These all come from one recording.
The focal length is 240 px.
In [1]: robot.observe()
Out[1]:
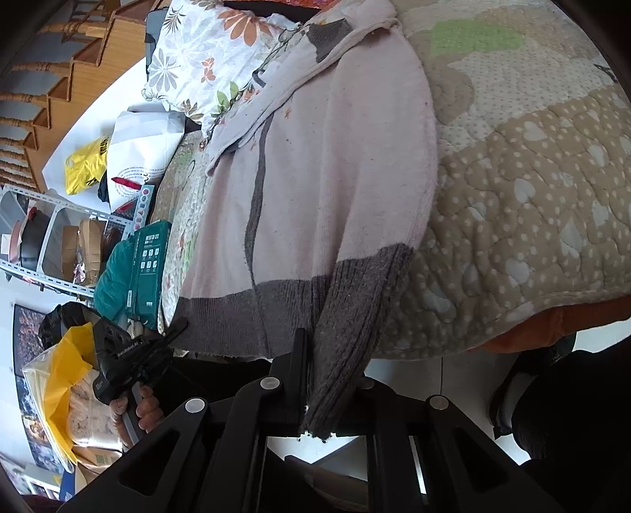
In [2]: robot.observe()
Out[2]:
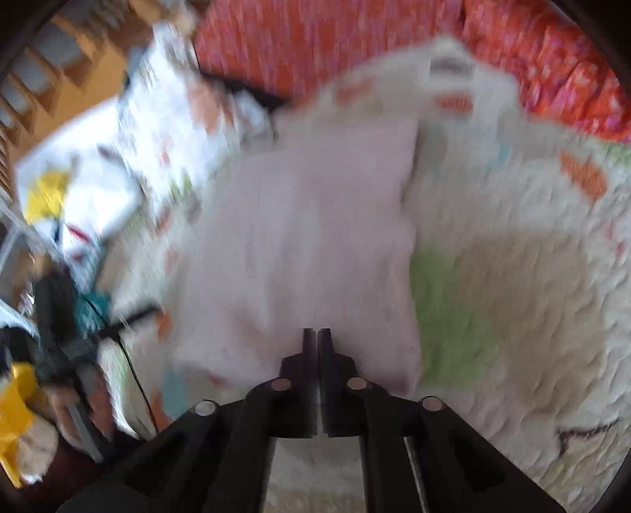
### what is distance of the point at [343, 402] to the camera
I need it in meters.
The camera is 0.075 meters from the point at [343, 402].

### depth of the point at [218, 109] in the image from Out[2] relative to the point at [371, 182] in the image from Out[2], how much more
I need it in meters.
Something like 0.194 meters.

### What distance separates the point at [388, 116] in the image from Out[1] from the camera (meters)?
Its depth is about 0.136 meters.

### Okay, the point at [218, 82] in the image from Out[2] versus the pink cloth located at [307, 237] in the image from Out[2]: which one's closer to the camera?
The pink cloth located at [307, 237] in the image from Out[2].

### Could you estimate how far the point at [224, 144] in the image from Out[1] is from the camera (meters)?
It's about 0.363 meters away.

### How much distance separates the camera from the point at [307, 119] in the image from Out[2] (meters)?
The camera is 0.343 meters from the point at [307, 119] in the image from Out[2].

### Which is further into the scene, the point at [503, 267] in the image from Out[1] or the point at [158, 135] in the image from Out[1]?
Looks like the point at [158, 135] in the image from Out[1].

